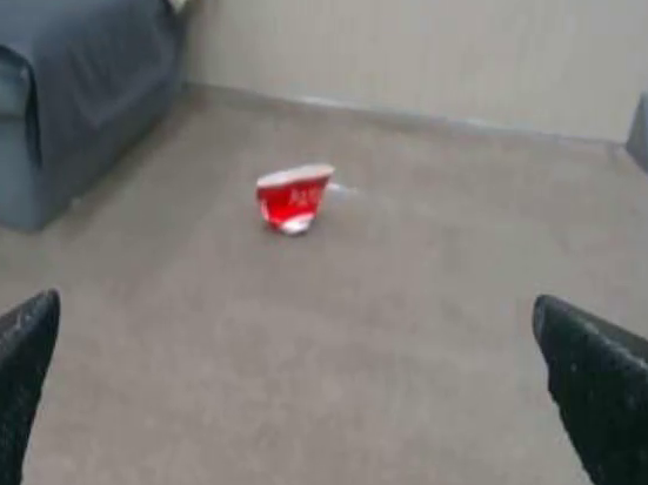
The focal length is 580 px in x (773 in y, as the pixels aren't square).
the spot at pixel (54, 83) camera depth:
36 in
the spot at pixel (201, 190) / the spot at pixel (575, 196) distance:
32 in
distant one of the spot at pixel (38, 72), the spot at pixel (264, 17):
The spot at pixel (264, 17)
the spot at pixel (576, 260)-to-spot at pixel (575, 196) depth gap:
8 in
